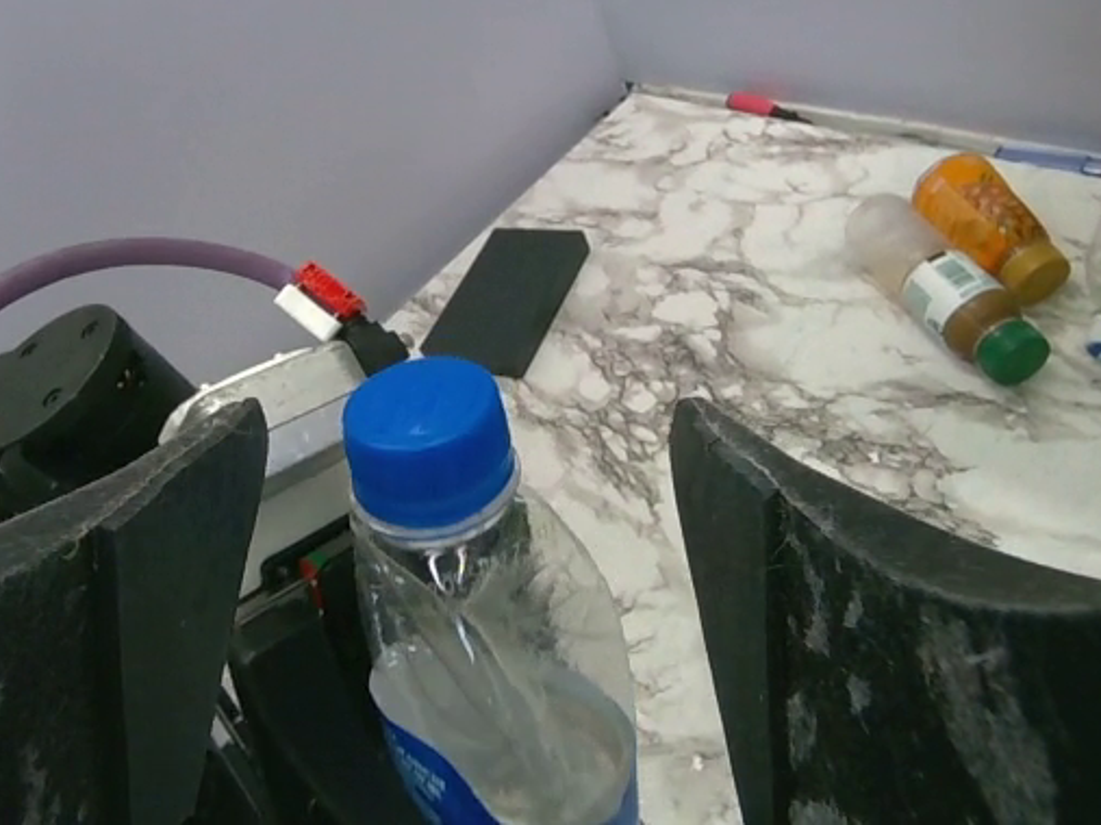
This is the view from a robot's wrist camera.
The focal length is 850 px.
1. If a tool must reach the marble from the side facing the orange bottle at pixel 960,194, is that left or right, from the camera's view?
Right.
2. From the camera's viewpoint, on which side of the marble is the orange bottle at pixel 960,194 not located: right or left?
Left.
